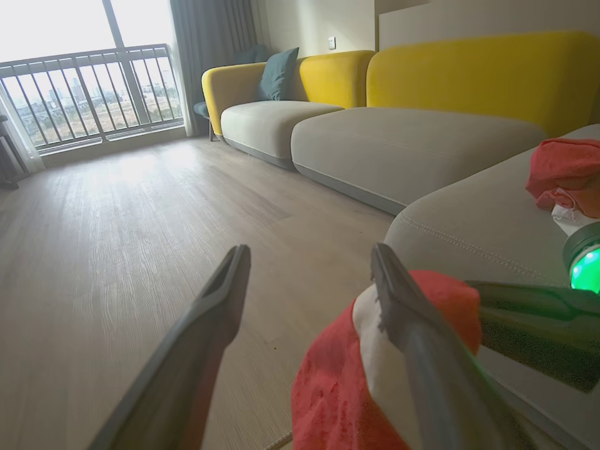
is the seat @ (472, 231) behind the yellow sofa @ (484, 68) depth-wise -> No
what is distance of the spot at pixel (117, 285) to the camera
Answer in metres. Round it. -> Approx. 1.15 m
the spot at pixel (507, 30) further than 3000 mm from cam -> No
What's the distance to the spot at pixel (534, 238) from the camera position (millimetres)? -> Approx. 461 mm
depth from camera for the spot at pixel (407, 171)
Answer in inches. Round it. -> Approx. 43 in
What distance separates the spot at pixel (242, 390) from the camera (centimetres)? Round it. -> Approx. 72 cm
